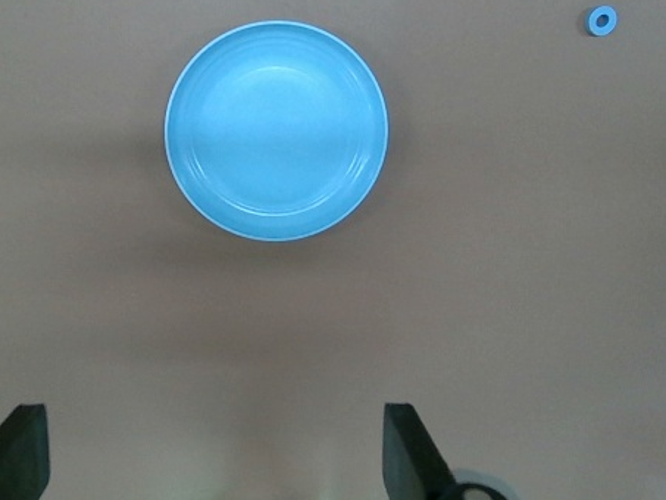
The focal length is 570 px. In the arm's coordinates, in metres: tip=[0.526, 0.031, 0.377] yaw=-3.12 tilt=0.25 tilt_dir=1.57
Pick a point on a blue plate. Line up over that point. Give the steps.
Blue plate: pixel (275, 128)
Spot straight below the gripper: (242, 132)
Gap right in the picture ≈ 0.031 m
Gap up in the picture ≈ 0.003 m
Picture right, in the arm's axes = (cos(yaw), sin(yaw)) = (cos(-3.12), sin(-3.12)) = (-1.000, -0.022)
Picture up, in the arm's axes = (-sin(yaw), cos(yaw)) = (0.022, -1.000)
Move = gap right * picture right + gap up * picture up = 0.031 * (-1.000, -0.022) + 0.003 * (0.022, -1.000) = (-0.031, -0.004) m
Target = tip + move = (0.526, 0.031) + (-0.031, -0.004) = (0.495, 0.027) m
Distance to move = sqrt((-0.031)^2 + (-0.004)^2) = 0.031 m
Lined up to begin with (within 0.02 m)? 0.031 >= 0.02, so no
